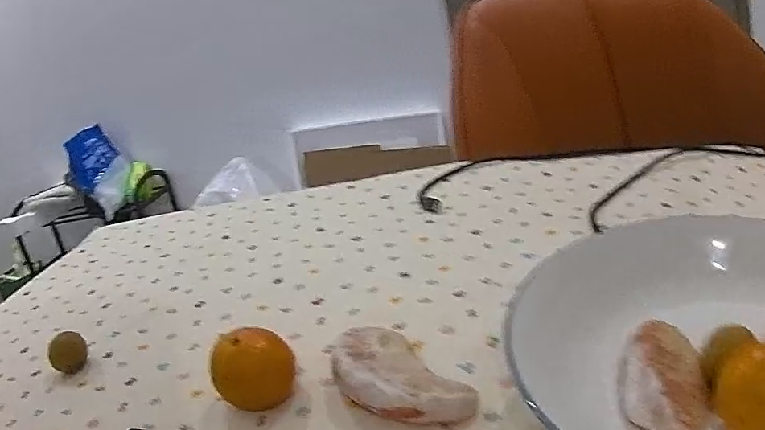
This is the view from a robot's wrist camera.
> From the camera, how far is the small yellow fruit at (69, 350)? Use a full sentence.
Judging by eye, the small yellow fruit at (69, 350) is 35.2 cm from the camera.
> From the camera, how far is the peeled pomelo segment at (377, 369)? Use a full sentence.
Judging by eye, the peeled pomelo segment at (377, 369) is 26.6 cm from the camera.
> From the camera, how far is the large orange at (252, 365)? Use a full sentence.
Judging by eye, the large orange at (252, 365) is 27.4 cm from the camera.
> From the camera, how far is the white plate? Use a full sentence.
Judging by eye, the white plate is 27.3 cm from the camera.
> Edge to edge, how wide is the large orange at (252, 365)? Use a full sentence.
The true width of the large orange at (252, 365) is 4.1 cm.
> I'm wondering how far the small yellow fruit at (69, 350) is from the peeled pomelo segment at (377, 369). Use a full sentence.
The 3D distance between the peeled pomelo segment at (377, 369) and the small yellow fruit at (69, 350) comes to 20.7 cm.
